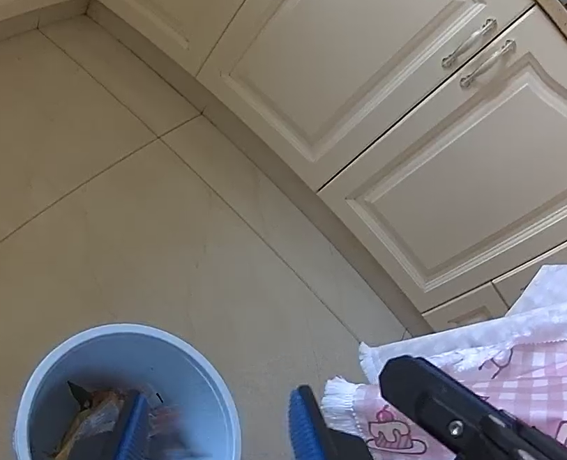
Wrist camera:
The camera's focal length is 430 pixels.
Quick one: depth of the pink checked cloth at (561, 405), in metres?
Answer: 0.220 metres.
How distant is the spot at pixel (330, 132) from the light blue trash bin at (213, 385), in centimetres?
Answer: 64.1 centimetres.
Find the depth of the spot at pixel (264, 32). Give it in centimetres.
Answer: 86.7 centimetres.
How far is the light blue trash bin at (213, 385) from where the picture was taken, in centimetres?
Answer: 46.2 centimetres.
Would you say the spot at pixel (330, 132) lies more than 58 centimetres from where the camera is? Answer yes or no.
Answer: Yes.
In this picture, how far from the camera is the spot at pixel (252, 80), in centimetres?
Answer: 94.7 centimetres.
